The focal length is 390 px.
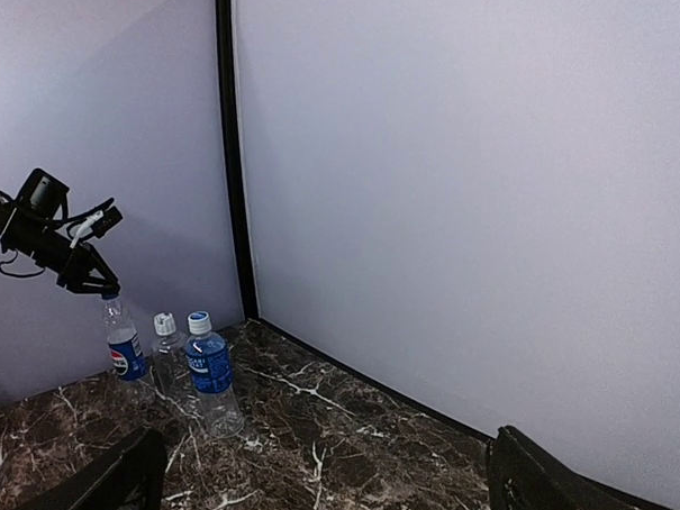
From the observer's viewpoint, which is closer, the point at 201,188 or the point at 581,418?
the point at 581,418

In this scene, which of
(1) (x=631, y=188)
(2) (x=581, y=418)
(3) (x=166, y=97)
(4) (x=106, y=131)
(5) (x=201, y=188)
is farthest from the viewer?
(5) (x=201, y=188)

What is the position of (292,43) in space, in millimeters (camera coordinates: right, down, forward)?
(-88, -410, 664)

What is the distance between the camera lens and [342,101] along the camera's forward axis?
0.613m

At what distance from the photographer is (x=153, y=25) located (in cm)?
69.7

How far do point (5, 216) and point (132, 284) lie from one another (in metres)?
0.414

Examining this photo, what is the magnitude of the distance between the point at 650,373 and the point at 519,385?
0.189 metres

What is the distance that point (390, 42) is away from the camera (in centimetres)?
51.1

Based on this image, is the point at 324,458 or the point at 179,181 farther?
the point at 179,181

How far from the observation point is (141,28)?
680mm

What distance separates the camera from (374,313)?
677 mm

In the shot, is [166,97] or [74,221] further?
[166,97]

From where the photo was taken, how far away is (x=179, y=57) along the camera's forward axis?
76.2 cm

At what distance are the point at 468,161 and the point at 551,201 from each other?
123mm

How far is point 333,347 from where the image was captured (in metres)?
0.791

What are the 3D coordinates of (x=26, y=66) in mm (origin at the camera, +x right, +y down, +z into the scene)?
(-625, -382, 527)

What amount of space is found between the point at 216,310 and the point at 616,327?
2.862 feet

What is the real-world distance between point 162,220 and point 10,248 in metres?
0.416

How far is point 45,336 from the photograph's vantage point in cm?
64.6

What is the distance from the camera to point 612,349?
1.237 feet

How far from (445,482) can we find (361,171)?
0.490 metres

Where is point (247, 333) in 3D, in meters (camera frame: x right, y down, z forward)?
(-0.220, 0.187, 0.893)

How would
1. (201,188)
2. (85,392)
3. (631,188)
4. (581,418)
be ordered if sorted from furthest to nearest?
(201,188), (85,392), (581,418), (631,188)
